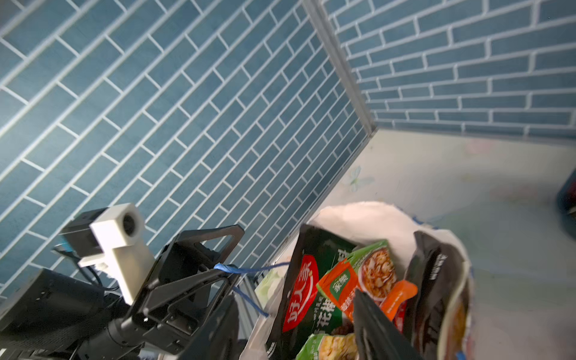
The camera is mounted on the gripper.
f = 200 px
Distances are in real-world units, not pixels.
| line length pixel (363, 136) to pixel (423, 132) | 225 millimetres |
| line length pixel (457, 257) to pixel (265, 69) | 584 millimetres |
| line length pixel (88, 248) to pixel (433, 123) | 793 millimetres |
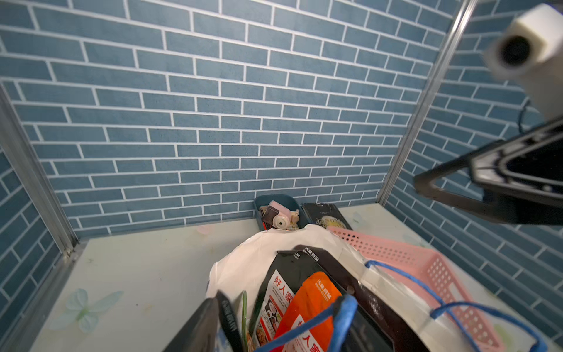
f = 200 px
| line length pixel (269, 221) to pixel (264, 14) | 510 millimetres |
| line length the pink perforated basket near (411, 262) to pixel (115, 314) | 771 millimetres |
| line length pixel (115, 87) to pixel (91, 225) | 370 millimetres |
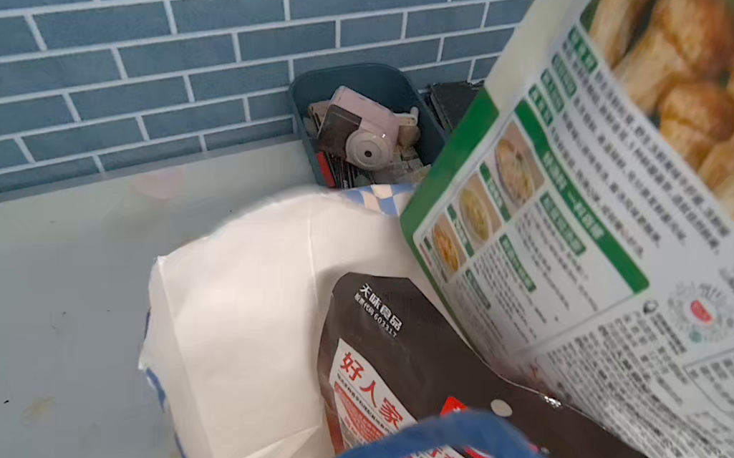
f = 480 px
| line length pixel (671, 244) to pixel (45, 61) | 575 millimetres |
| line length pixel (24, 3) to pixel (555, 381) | 539 millimetres |
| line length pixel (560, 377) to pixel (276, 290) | 127 millimetres |
